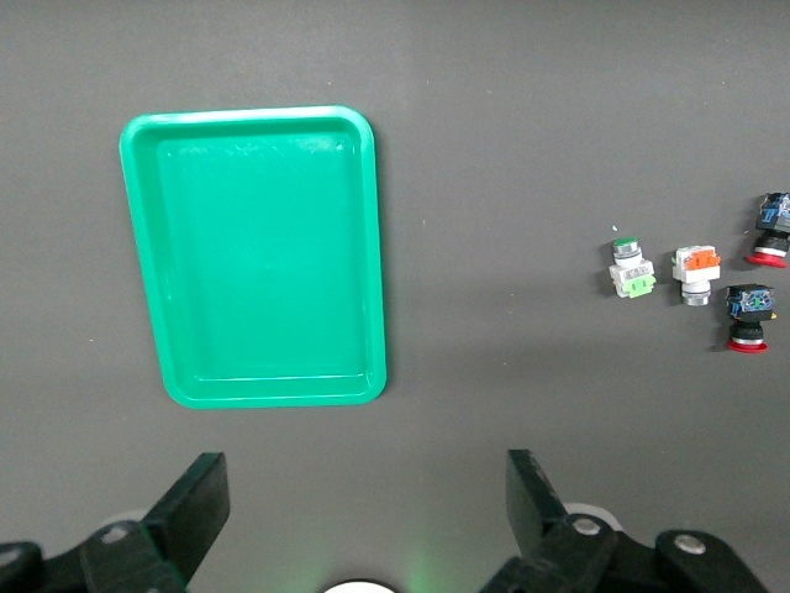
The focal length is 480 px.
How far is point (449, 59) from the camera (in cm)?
49.0
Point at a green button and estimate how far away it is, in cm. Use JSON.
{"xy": [630, 267], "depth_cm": 51.8}
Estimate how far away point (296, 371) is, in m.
0.588
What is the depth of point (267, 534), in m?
0.656
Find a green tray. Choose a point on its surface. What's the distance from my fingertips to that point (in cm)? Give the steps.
Where the fingertips would meet: at (368, 482), depth: about 16.4 cm
Green tray: at (252, 255), depth: about 54.7 cm
Forward = object depth - fingertip depth = 54.7 - 16.4 = 38.3 cm
Right of the fingertips: about -15.7 cm
Down from the fingertips: about -11.6 cm
Total distance = sqrt(forward^2 + right^2 + down^2) = sqrt(38.3^2 + (-15.7)^2 + (-11.6)^2) = 43.0 cm
